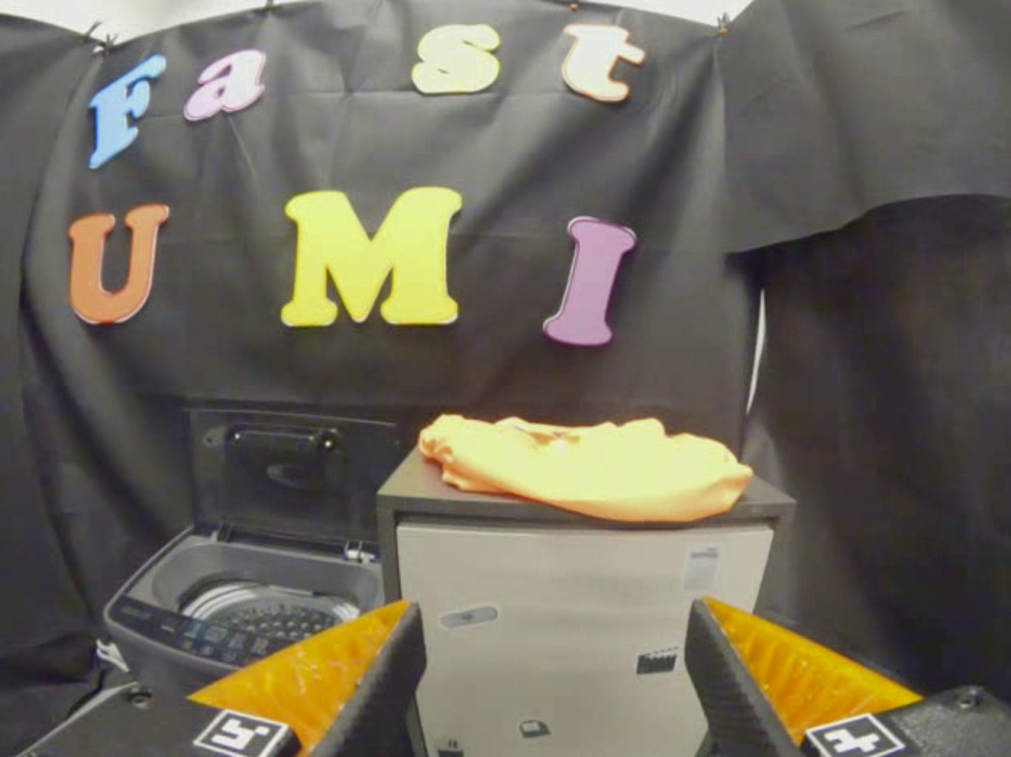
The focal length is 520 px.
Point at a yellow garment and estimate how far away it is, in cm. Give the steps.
Pixel: (629, 473)
Edges: (441, 467), (751, 472)
Apparent size = √((751 − 441)² + (472 − 467)²) = 310 px
Actual size ≈ 28.4 cm
Distance = focal length × actual size ÷ apparent size = 520 × 28.4 ÷ 310 = 47.6 cm
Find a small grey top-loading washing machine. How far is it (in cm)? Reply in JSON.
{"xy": [270, 573], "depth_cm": 66.1}
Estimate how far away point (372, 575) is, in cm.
64.4
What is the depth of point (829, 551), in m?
0.778
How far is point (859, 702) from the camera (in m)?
0.080
